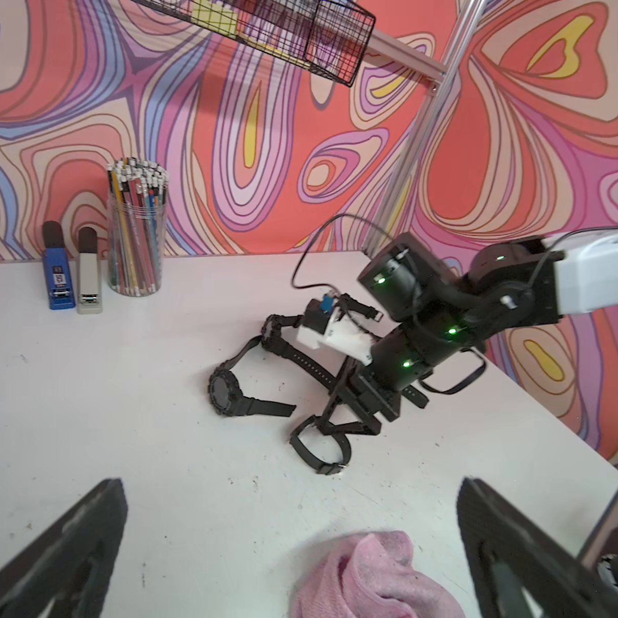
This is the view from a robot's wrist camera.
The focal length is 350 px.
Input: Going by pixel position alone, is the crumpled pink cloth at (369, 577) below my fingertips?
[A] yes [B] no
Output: A
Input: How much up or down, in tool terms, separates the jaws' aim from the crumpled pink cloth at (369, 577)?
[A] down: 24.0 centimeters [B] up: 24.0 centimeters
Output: A
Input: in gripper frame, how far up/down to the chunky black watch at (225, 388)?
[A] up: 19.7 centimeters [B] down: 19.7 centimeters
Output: B
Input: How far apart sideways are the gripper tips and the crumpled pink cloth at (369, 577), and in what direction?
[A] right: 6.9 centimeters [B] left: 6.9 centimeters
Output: A
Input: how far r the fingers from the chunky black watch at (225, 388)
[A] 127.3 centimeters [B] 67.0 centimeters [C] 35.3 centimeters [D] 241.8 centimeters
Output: C
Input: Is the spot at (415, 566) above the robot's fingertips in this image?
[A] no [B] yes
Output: A
